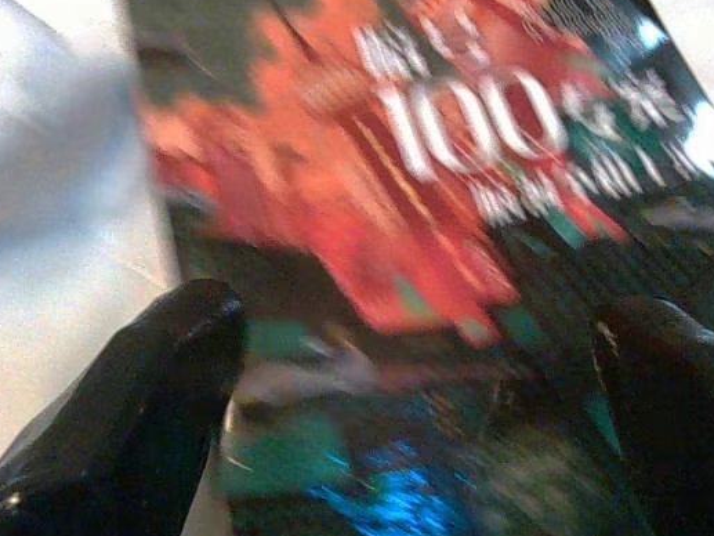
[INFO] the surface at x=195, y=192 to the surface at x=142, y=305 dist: 1.1 in
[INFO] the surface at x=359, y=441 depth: 4.0 in
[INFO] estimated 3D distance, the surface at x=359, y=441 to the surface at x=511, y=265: 1.9 in
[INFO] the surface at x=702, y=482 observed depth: 2.7 in
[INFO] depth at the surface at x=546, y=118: 5.4 in
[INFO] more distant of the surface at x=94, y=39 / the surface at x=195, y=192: the surface at x=94, y=39
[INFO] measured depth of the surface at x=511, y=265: 4.7 in
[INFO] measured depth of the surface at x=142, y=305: 4.1 in
